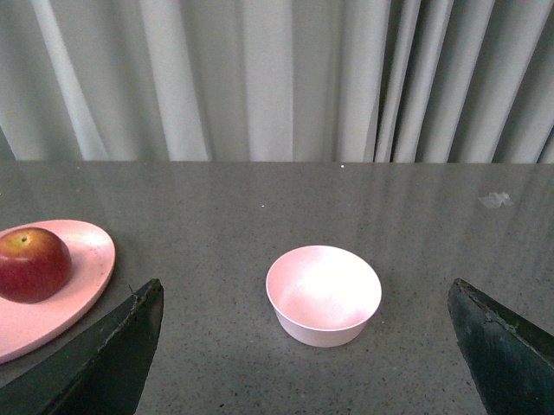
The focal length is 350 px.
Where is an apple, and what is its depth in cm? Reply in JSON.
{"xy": [35, 259], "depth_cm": 37.4}
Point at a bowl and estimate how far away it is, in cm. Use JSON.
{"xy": [324, 290], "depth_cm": 41.4}
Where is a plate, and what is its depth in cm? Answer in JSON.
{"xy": [29, 326], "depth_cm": 36.2}
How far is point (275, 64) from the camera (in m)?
0.600
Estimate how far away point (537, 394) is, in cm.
7.0
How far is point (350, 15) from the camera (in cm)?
55.8
